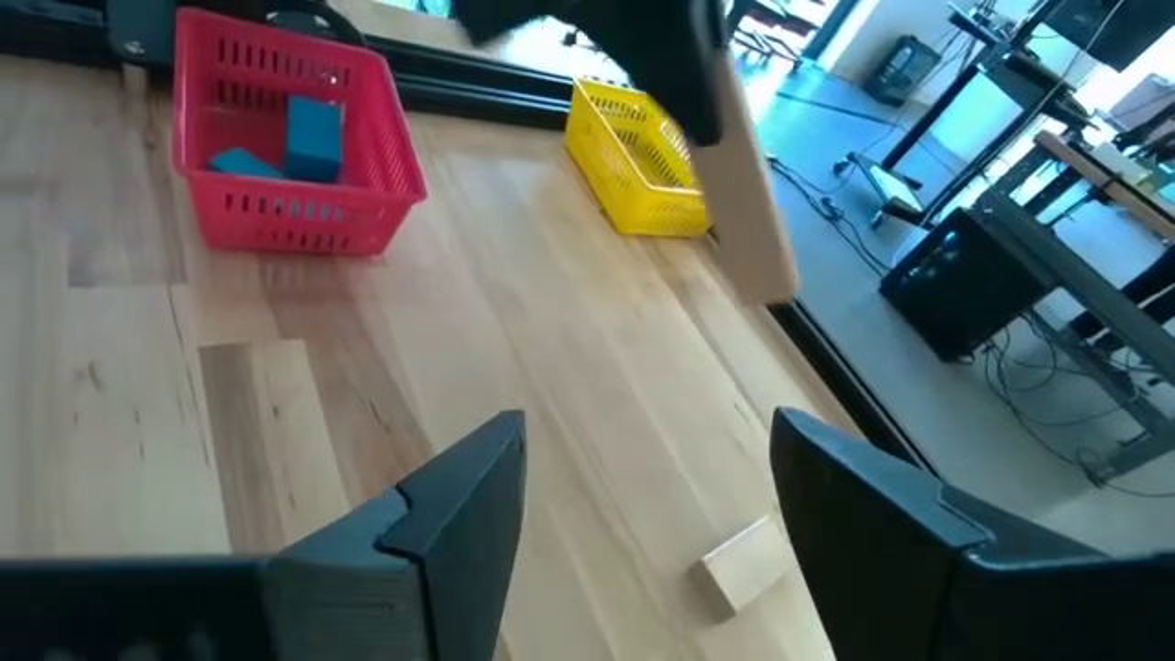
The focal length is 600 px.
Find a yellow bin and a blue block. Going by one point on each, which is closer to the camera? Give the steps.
Yellow bin: pixel (606, 127), depth ~ 47.9 cm
Blue block: pixel (316, 118), depth ~ 36.4 cm
Depths: 36.4 < 47.9
Answer: blue block
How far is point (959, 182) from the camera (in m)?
3.180
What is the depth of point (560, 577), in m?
0.273
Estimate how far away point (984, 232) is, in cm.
246.7
